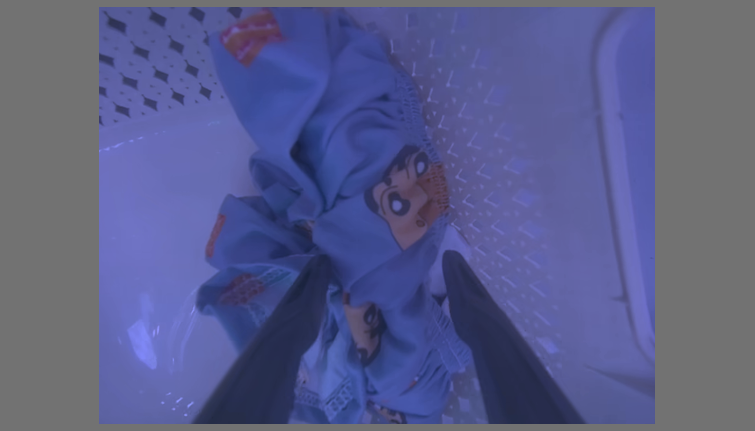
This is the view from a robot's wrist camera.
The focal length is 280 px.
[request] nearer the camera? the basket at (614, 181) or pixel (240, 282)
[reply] The basket at (614, 181)
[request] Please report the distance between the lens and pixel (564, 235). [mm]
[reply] Approx. 96 millimeters
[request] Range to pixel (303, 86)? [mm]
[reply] Approx. 86 millimeters
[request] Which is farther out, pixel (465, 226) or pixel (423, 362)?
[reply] Pixel (465, 226)
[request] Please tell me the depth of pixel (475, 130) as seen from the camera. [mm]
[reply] Approx. 119 millimeters
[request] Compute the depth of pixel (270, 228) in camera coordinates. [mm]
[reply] Approx. 114 millimeters
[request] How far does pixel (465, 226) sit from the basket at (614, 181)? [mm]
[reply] Approx. 76 millimeters
